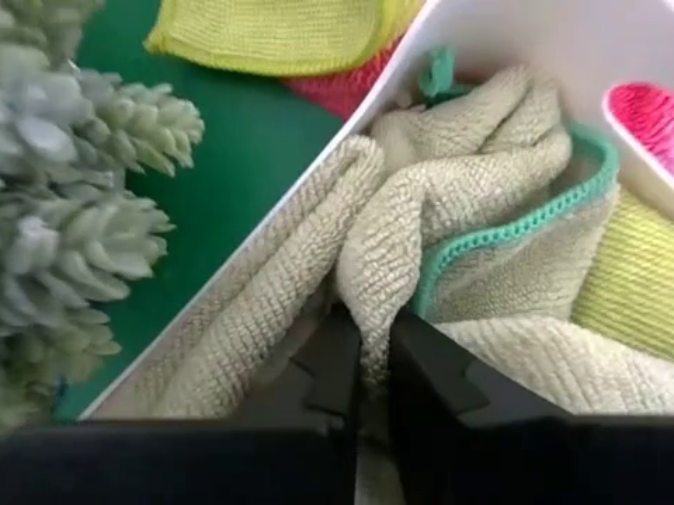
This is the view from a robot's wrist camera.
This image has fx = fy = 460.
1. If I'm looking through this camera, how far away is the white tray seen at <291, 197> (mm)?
102
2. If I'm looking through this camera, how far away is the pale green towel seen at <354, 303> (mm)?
90
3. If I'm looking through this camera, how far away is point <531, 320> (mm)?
95
